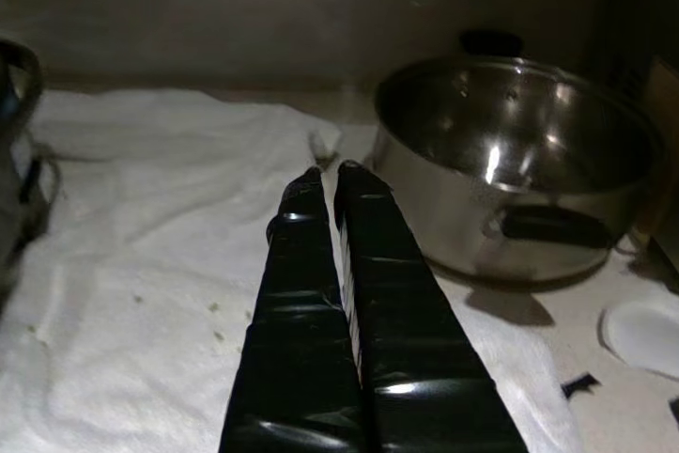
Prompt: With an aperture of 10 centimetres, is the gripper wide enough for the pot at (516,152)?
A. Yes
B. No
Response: B

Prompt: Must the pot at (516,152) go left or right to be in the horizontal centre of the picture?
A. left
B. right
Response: A

